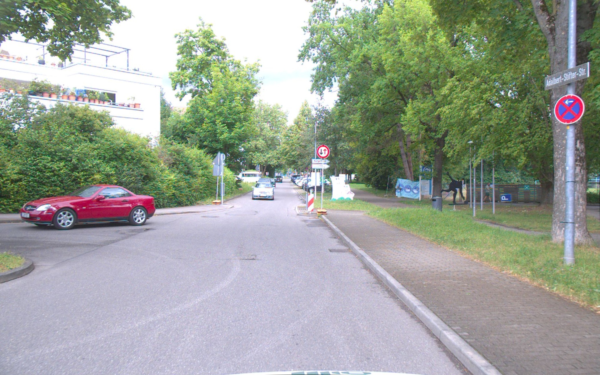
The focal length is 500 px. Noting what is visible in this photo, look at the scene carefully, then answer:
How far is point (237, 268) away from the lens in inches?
354

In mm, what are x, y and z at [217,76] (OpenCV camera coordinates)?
(-7802, -9191, 44836)

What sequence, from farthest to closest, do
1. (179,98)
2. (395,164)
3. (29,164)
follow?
(395,164), (179,98), (29,164)

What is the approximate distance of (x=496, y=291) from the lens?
21.6 ft

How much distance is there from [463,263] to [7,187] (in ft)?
53.1

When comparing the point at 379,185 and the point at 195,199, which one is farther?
the point at 379,185

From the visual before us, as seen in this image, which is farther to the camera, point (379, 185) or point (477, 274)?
point (379, 185)

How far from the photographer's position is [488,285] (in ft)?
23.0

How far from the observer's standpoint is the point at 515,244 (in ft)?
33.0

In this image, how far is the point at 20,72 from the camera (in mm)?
31625

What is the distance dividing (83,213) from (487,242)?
11313 mm

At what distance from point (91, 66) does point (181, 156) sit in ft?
35.2

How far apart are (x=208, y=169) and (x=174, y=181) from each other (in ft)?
21.7

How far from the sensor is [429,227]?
14023 millimetres

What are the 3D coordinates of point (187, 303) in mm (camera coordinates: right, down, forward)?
(-1490, 1442, 6382)

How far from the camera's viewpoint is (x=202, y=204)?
28.9 metres

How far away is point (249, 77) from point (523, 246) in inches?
1718

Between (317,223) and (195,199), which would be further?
(195,199)

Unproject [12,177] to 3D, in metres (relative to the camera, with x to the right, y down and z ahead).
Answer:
(-10.40, -0.24, 17.95)

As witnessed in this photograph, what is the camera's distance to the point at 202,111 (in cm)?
4435

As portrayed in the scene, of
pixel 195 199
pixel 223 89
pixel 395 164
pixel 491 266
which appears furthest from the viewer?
pixel 395 164

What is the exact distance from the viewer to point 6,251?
10.6 meters

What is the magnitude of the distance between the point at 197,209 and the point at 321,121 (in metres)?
16.6
